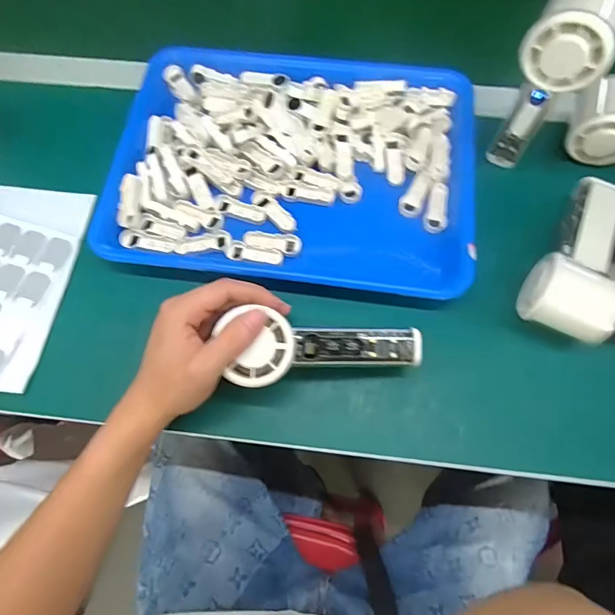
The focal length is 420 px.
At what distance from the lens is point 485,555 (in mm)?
476

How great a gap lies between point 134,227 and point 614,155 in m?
0.454

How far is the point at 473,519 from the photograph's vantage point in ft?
1.660

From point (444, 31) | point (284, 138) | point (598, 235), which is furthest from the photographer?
point (444, 31)

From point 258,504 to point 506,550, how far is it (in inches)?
11.41

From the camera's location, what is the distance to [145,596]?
18.51 inches

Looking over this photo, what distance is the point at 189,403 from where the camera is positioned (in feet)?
0.971

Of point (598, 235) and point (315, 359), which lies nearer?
point (315, 359)

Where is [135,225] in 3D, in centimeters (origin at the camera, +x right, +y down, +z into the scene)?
(-16.0, -7.6, 39.2)

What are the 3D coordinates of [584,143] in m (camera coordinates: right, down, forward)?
(0.259, -0.154, 0.395)

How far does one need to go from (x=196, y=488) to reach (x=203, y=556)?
0.235ft

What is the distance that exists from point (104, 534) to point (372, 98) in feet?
1.438

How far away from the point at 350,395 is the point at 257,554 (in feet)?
0.843

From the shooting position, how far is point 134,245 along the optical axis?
391 mm

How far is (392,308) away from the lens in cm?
39.0

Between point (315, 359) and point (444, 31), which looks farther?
point (444, 31)

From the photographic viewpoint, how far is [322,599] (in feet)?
1.446

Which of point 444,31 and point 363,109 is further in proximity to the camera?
point 444,31

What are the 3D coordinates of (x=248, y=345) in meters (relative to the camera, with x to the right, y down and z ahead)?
(-0.040, 0.026, 0.291)

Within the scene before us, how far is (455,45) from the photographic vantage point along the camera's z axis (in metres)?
0.728

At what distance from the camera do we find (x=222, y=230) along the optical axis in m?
0.391

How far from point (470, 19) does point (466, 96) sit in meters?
0.403

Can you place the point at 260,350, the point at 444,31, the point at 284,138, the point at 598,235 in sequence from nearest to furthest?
the point at 260,350, the point at 598,235, the point at 284,138, the point at 444,31
